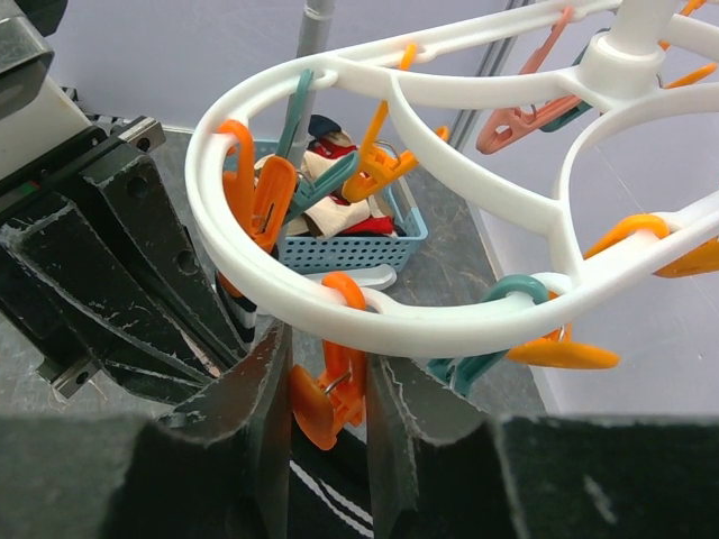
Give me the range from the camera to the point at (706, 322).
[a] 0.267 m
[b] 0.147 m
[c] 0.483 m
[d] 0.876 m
c
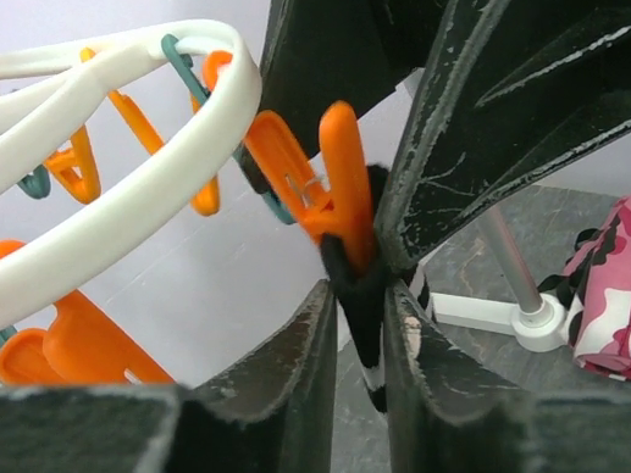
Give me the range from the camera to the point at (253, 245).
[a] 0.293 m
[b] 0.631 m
b
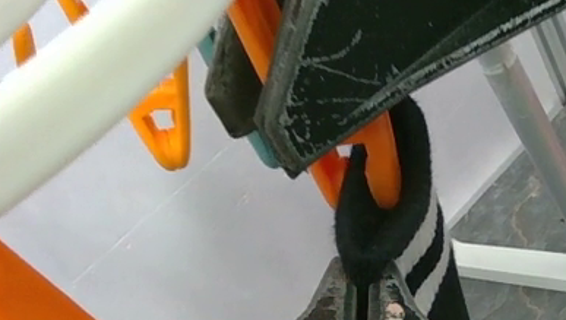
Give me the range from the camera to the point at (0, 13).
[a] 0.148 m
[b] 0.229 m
a
